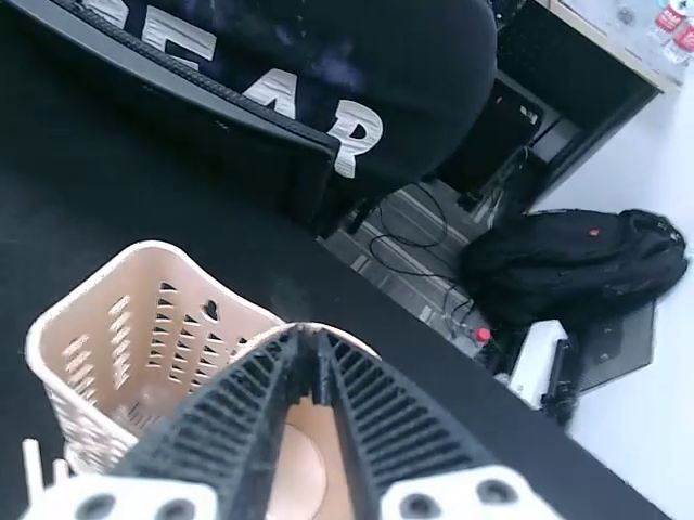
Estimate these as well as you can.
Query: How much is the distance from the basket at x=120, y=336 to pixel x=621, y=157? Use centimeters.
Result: Straight-line distance, the basket at x=120, y=336 to pixel x=621, y=157: 88.4 centimeters.
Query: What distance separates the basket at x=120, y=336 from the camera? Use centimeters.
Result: The camera sees the basket at x=120, y=336 at a depth of 24.5 centimeters.
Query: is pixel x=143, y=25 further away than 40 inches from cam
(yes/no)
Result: No.
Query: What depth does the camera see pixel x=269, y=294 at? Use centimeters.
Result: The z-distance from the camera to pixel x=269, y=294 is 39.8 centimeters.
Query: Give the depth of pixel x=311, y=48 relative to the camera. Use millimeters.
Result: Pixel x=311, y=48 sits 383 millimeters from the camera.
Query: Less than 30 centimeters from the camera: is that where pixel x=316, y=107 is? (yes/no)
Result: No.
